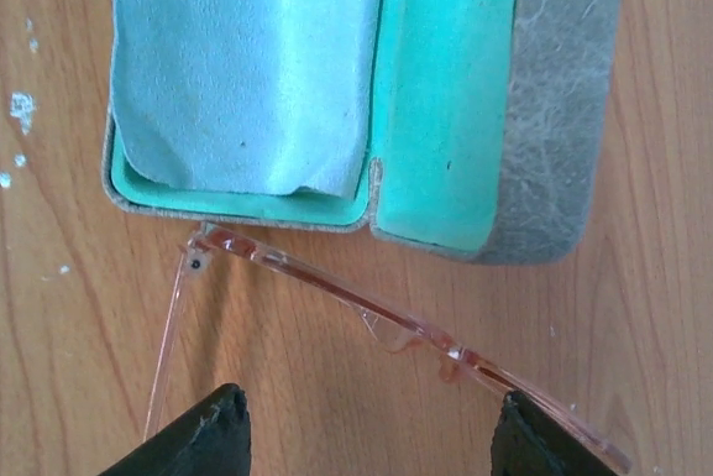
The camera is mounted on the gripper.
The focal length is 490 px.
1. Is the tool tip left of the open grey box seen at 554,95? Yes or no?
yes
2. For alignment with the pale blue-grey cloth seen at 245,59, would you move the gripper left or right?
left
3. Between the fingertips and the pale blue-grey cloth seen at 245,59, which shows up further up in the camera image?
the pale blue-grey cloth seen at 245,59
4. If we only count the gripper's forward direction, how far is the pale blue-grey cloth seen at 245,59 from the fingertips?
5.9 cm
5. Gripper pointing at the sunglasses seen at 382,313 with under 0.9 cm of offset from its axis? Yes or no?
no
